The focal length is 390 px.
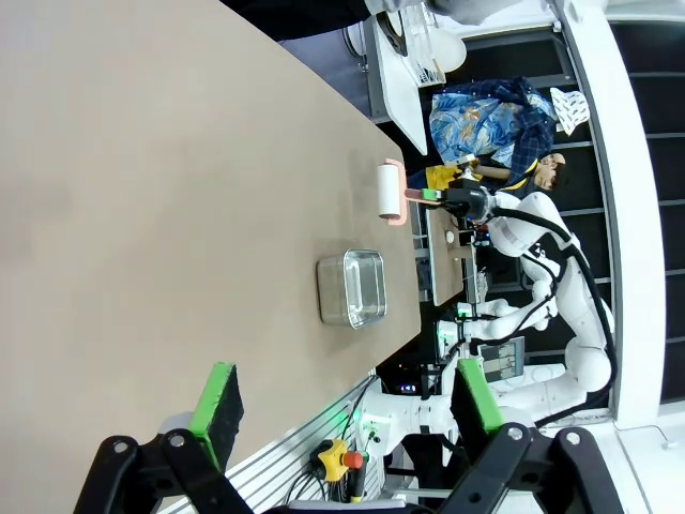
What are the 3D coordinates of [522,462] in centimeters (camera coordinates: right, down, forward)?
(5.4, 5.9, 9.6)

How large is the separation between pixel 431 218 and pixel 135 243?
1999 mm

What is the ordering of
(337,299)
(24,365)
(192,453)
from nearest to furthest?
(192,453) < (24,365) < (337,299)

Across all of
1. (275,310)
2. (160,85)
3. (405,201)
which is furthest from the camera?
(405,201)

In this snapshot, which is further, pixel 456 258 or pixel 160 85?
pixel 456 258

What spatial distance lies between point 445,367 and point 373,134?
1626mm

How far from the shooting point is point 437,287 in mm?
2121

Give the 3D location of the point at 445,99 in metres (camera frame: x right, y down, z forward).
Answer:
(0.564, -0.885, 1.924)

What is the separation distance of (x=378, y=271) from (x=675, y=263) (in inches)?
181.57

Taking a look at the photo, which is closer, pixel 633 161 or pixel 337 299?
pixel 337 299

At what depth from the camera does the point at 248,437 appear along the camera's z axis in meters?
0.423

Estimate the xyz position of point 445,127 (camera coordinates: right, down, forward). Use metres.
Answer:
(0.543, -0.703, 1.895)

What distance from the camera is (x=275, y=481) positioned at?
2.214ft

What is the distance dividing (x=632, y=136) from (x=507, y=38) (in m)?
2.241

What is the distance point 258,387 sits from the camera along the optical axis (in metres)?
0.456

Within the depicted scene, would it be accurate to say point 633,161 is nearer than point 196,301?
No

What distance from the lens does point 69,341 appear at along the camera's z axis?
0.243 m

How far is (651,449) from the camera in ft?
8.739

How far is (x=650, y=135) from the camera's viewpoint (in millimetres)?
3506

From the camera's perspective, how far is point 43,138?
0.228 meters

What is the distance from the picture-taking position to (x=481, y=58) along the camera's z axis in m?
4.678

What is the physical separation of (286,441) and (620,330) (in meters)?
4.263

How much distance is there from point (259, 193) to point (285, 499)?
60.9 centimetres
